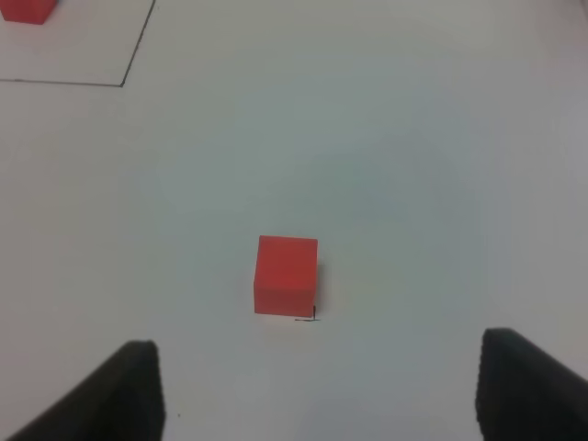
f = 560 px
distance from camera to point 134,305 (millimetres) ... 386
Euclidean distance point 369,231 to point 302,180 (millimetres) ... 73
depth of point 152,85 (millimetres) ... 521
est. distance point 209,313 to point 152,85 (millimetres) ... 243
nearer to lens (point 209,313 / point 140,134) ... point 209,313
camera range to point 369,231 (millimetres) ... 436
